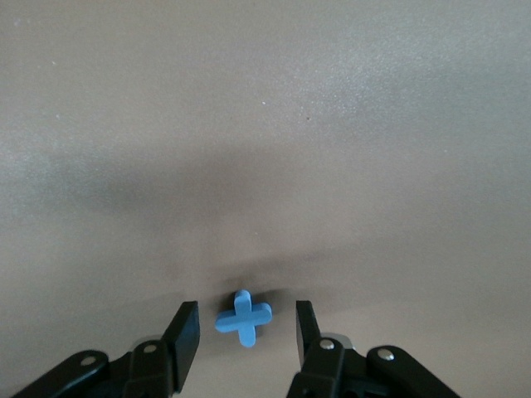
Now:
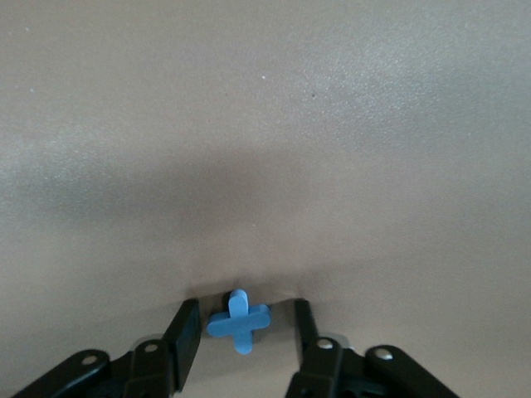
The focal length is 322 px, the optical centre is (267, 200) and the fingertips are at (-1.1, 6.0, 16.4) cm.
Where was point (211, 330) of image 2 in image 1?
[218, 326]
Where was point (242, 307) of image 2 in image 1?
[246, 305]
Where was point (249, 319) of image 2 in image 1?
[252, 316]
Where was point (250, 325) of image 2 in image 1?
[254, 321]
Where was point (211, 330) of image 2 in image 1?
[217, 326]
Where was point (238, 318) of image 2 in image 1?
[242, 316]
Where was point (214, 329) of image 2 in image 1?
[220, 325]
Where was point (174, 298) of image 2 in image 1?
[176, 287]
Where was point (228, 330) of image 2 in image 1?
[234, 326]
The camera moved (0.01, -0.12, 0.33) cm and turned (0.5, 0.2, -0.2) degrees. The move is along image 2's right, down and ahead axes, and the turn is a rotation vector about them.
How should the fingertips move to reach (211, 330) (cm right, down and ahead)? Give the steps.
Same point in image 1: (218, 326)
Lens distortion: small
Without the rotation = (218, 326) rotated by (-0.5, -0.2, 0.2) degrees = (216, 329)
Shift in x = 216 - 211 = 5 px, too small to triangulate
Estimated depth ≈ 14.9 cm
Right of the camera = (x - centre x) × depth / focal length = (211 - 267) × 14.9 / 322 = -2.6 cm
Down from the camera = (y - centre y) × depth / focal length = (330 - 200) × 14.9 / 322 = 6.0 cm
From the fingertips = (right, down, depth) - fingertips = (-2.6, 6.0, 14.9) - (-1.1, 6.0, 16.4) = (-1.5, 0.0, -1.5) cm
Would the fingertips close on that exact spot? yes
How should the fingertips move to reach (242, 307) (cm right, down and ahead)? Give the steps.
Same point in image 1: (246, 305)
Lens distortion: small
Without the rotation = (246, 305) rotated by (-0.5, -0.2, 0.2) degrees = (244, 308)
Shift in x = 244 - 242 = 2 px, too small to triangulate
Estimated depth ≈ 14.8 cm
Right of the camera = (x - centre x) × depth / focal length = (242 - 267) × 14.8 / 322 = -1.1 cm
Down from the camera = (y - centre y) × depth / focal length = (307 - 200) × 14.8 / 322 = 4.9 cm
From the fingertips = (right, down, depth) - fingertips = (-1.1, 4.9, 14.8) - (-1.1, 6.0, 16.4) = (0.0, -1.1, -1.6) cm
Would the fingertips close on that exact spot? maybe
